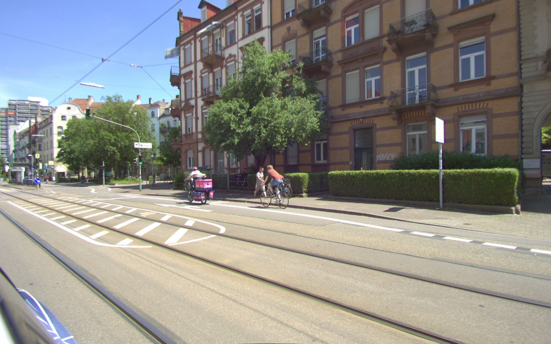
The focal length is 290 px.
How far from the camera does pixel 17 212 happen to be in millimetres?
11535

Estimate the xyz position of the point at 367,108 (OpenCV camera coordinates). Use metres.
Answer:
(5.85, -3.71, 17.49)

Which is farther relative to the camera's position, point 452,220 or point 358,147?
point 358,147

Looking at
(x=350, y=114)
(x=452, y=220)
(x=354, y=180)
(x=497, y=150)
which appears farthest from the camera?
(x=350, y=114)

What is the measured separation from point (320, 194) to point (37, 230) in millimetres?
11113

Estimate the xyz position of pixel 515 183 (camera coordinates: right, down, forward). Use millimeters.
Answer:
(7247, 369, 8499)

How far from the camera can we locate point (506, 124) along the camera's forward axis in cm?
1306

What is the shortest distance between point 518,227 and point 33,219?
552 inches

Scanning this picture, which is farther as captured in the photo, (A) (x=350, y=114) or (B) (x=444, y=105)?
(A) (x=350, y=114)

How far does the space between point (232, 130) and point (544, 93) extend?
14.3 metres

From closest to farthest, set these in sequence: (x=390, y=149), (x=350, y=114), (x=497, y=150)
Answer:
(x=497, y=150)
(x=390, y=149)
(x=350, y=114)

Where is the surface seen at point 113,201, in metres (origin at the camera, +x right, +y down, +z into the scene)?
(-8.45, 1.59, 15.37)

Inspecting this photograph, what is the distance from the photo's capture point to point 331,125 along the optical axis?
62.7 feet

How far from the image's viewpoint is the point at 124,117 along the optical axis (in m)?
41.9

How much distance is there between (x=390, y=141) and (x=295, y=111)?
5.85 meters

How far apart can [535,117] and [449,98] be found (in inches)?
137

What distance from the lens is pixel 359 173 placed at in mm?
12047

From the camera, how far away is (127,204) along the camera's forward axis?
43.5 ft

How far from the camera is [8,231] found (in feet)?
24.8

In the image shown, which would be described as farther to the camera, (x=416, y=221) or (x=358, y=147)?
(x=358, y=147)

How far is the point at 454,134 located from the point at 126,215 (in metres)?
15.4

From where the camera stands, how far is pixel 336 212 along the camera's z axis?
9.39 m

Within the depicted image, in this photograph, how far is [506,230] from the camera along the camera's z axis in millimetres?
6418
